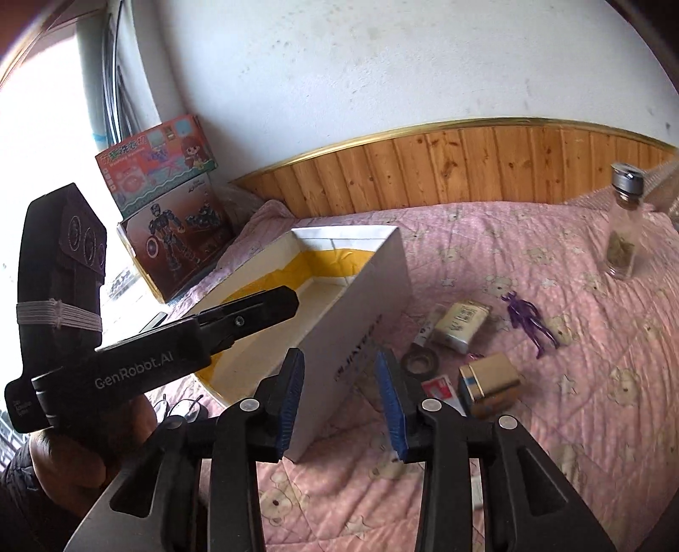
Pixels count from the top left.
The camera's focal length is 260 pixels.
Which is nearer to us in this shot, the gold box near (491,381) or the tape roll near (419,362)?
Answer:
The gold box is closer.
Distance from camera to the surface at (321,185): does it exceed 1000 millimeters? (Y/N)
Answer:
N
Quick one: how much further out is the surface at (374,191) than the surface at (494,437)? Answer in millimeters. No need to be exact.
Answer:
The surface at (374,191) sits 674 millimeters further back.
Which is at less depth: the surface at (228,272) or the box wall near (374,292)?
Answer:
The box wall near (374,292).
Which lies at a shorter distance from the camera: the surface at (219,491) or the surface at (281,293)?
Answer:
Should be the surface at (219,491).
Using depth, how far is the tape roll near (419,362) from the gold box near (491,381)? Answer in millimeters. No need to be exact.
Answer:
I get 107 millimeters.
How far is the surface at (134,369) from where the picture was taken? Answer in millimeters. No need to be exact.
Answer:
I'd say 61 millimeters.
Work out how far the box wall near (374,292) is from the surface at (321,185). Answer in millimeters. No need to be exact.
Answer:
I'd say 615 millimeters.
